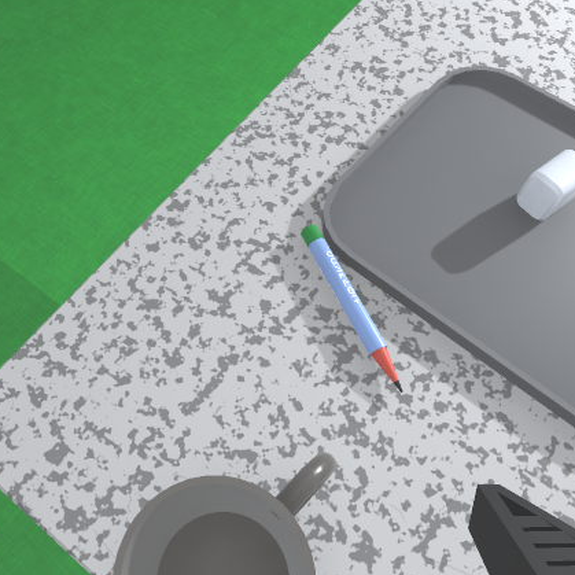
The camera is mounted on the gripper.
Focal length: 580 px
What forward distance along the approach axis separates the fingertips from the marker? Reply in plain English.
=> Approximately 24.1 centimetres.
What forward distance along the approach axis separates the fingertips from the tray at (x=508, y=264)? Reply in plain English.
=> Approximately 26.5 centimetres.
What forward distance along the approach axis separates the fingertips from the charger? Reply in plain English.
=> Approximately 27.2 centimetres.
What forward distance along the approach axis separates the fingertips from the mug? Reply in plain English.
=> Approximately 13.6 centimetres.
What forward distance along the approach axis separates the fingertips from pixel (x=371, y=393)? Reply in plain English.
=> Approximately 20.7 centimetres.
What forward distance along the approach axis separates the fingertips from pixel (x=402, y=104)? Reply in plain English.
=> Approximately 37.4 centimetres.
